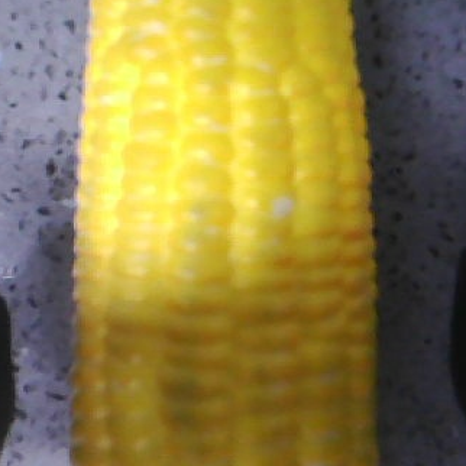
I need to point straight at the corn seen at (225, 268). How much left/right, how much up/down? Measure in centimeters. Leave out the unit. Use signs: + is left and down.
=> [0.3, -2.2]
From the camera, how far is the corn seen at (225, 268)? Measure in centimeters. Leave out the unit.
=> 9.3
